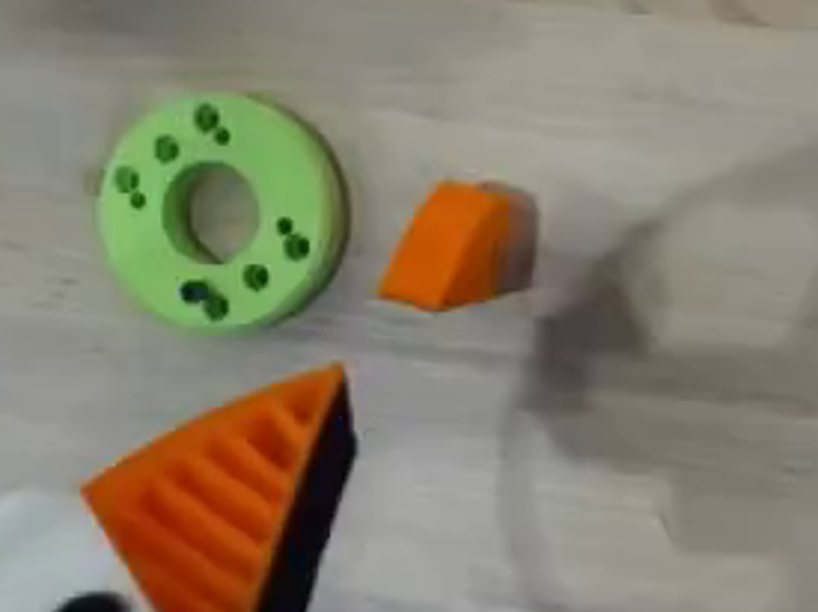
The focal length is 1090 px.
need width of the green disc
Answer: 4 inches
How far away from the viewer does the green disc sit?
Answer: 16 inches
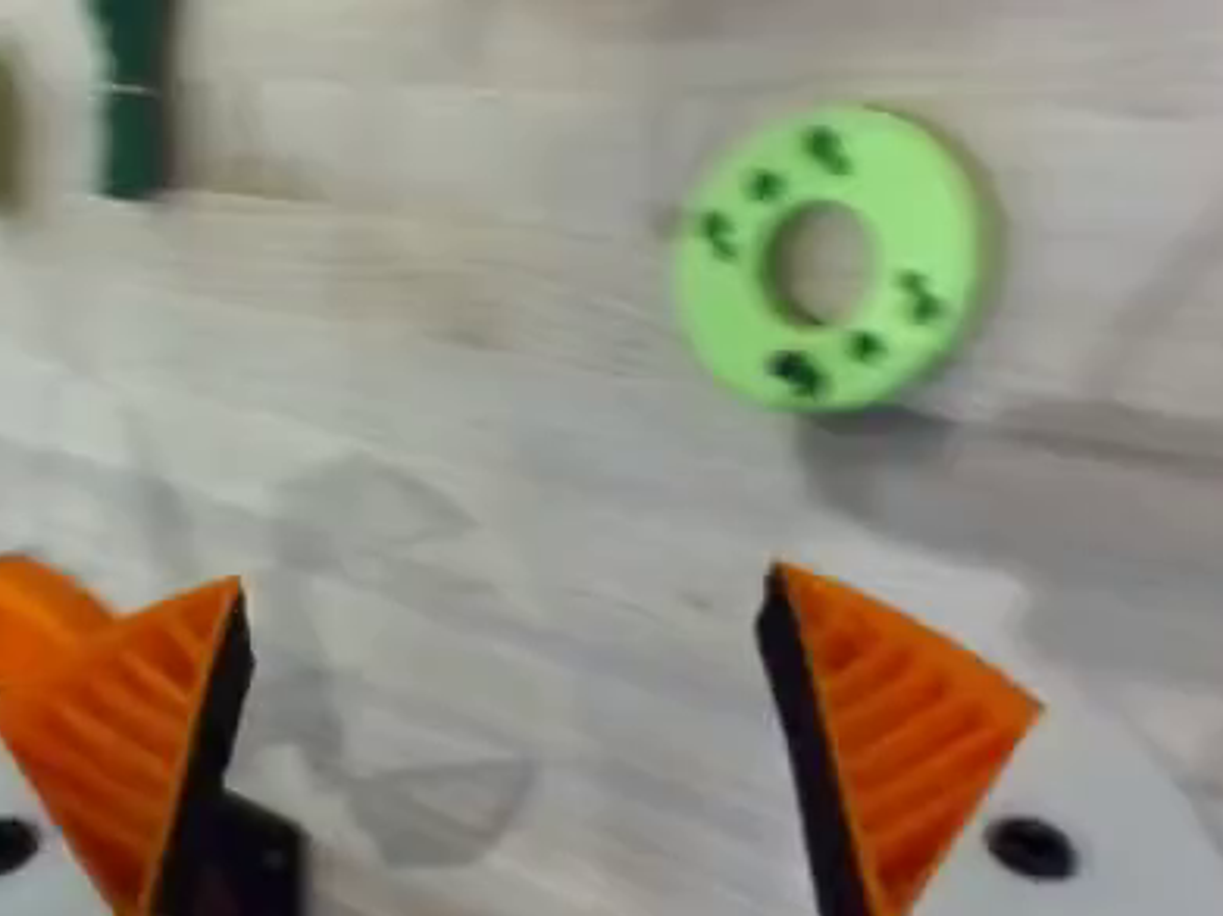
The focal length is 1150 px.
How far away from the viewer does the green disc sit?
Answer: 13 inches
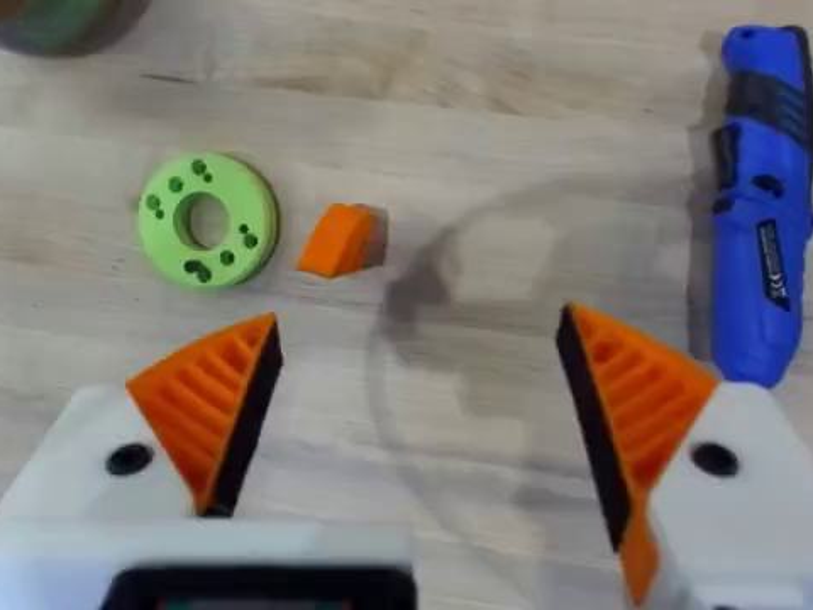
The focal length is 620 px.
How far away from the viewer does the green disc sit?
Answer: 16 inches
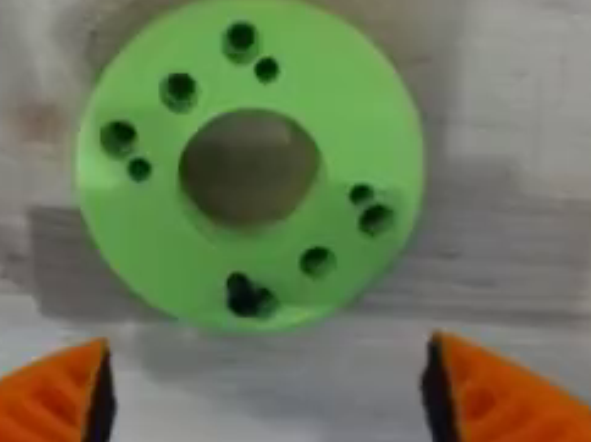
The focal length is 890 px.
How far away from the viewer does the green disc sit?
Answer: 9 inches
